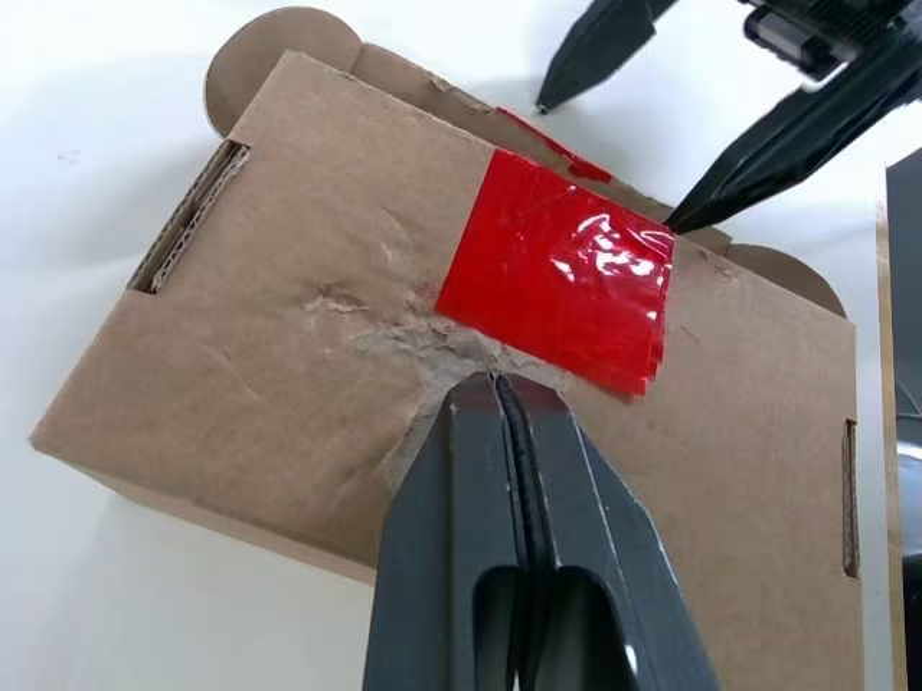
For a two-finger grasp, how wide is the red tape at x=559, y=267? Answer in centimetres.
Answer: 4.8 centimetres or so.
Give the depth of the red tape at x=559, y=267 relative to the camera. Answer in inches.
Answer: Looks like 4.8 inches.
